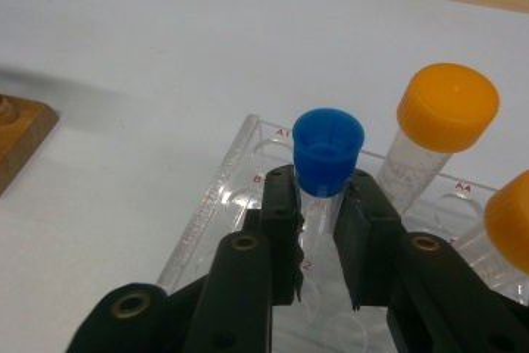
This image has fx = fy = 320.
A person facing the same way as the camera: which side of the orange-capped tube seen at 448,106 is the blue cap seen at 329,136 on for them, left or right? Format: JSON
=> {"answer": "left"}
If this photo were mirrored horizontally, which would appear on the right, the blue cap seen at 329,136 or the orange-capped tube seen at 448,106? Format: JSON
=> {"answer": "the blue cap"}
